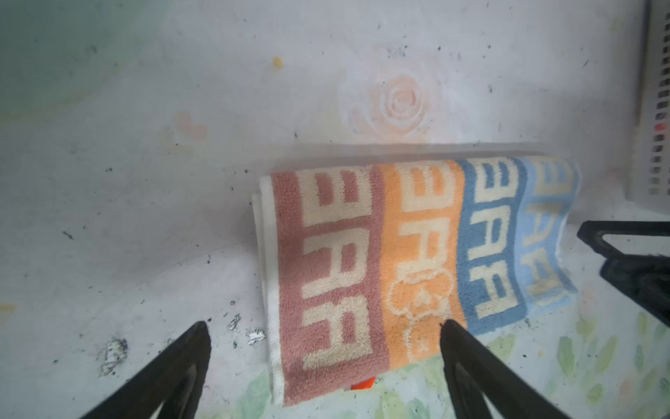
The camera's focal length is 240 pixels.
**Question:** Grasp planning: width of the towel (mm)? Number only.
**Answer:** 119

